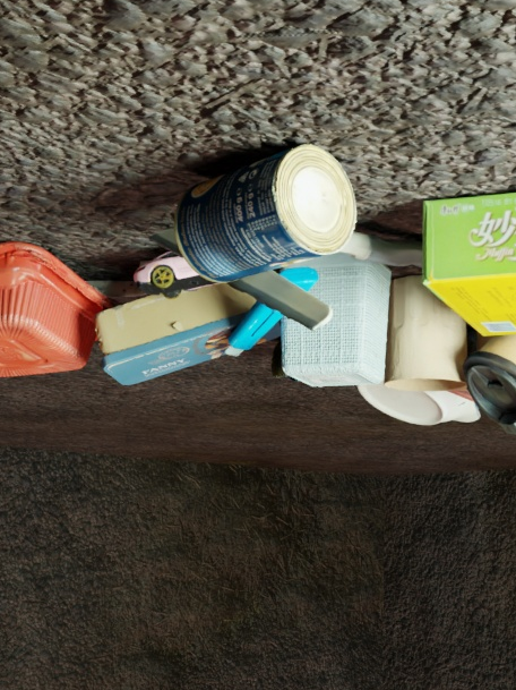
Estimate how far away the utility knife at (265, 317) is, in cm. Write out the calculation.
Edges: (307, 266), (224, 353)
Real size across the line of sight ≈ 10.7 cm
Apparent size = √((307 − 224)² + (353 − 266)²) = 120 px
Focal length ≈ 1040 px
Depth = focal length × real size ÷ apparent size = 1040 × 10.7 ÷ 120 = 92.7 cm
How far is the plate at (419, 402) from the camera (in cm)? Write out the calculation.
Edges: (368, 402), (478, 408)
Real size across the line of sight ≈ 12.9 cm
Apparent size = √((478 − 368)² + (408 − 402)²) = 110 px
Depth = focal length × real size ÷ apparent size = 1040 × 12.9 ÷ 110 = 122.0 cm
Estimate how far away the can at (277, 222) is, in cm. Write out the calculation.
Edges: (176, 237), (352, 188)
Real size across the line of sight ≈ 12.6 cm
Apparent size = √((352 − 176)² + (237 − 188)²) = 183 px
Depth = focal length × real size ÷ apparent size = 1040 × 12.6 ÷ 183 = 71.6 cm
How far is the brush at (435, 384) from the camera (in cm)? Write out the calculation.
Edges: (386, 386), (468, 386)
Real size across the line of sight ≈ 8.7 cm
Apparent size = 468 − 386 = 82 px
Depth = focal length × real size ÷ apparent size = 1040 × 8.7 ÷ 82 = 110.3 cm
